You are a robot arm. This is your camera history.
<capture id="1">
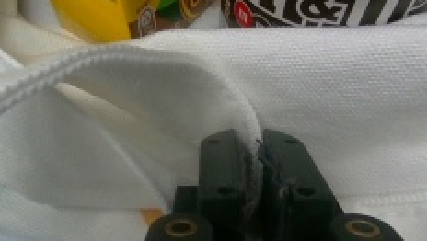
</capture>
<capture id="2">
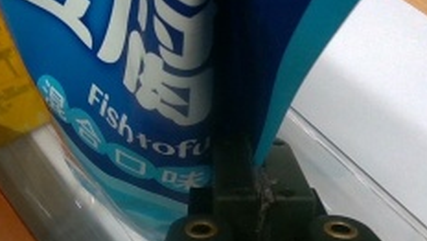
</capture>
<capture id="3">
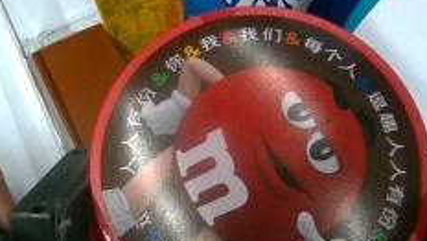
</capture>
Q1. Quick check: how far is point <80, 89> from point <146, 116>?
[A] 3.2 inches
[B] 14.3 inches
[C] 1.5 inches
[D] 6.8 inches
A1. D

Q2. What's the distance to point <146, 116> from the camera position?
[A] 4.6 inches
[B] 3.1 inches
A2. B

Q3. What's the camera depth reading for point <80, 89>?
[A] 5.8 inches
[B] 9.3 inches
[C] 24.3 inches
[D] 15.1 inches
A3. B

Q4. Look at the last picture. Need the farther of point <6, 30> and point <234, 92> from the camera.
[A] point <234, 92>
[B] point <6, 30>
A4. B

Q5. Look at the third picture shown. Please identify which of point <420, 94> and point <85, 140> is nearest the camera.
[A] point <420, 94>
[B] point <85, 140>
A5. B

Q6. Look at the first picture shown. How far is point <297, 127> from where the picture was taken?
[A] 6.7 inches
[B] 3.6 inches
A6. B

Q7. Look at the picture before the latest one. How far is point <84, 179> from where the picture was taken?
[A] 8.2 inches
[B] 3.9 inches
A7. A

